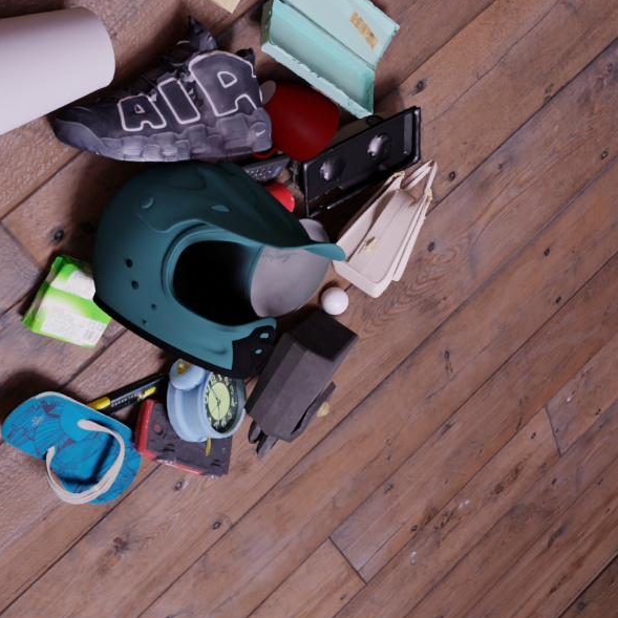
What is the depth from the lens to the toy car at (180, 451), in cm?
133.9
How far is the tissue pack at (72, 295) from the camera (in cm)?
113.3
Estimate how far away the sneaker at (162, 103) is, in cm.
103.5
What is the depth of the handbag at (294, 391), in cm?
135.2
